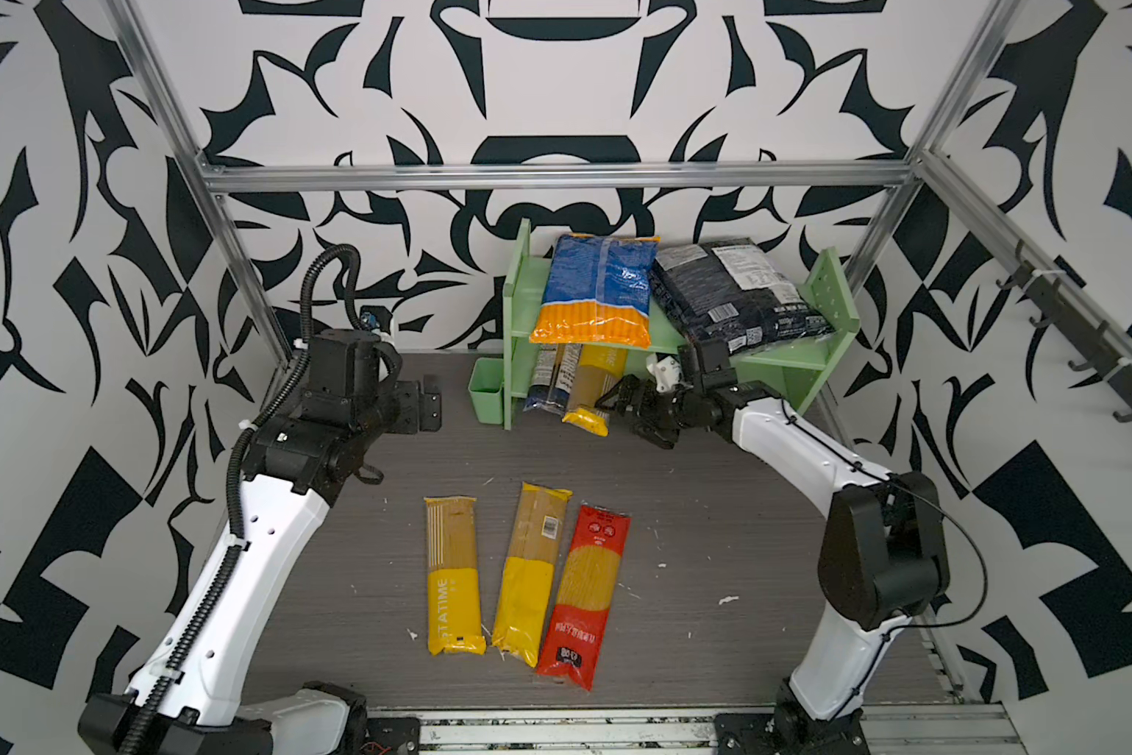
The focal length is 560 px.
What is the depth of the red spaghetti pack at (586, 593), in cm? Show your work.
Endpoints: (565, 679), (607, 507)
Physical span ≈ 28.1 cm
Span in pixels = √((607 - 565)² + (679 - 507)²) = 177 px
Depth = focal length · physical span / span in pixels = 560 · 28.1 / 177 = 88.9 cm
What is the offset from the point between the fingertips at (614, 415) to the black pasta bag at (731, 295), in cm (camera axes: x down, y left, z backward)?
-18.3, -16.6, 7.7
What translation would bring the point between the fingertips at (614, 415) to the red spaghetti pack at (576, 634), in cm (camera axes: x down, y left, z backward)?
32.2, 7.3, 10.5
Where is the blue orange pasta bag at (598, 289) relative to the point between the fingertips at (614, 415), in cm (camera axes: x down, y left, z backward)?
-19.4, 3.6, 6.8
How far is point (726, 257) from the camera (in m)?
0.906
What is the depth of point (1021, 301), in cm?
75.7
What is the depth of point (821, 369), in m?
0.839
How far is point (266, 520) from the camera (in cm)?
44.5
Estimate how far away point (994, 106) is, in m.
0.805
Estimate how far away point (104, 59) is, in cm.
77.9
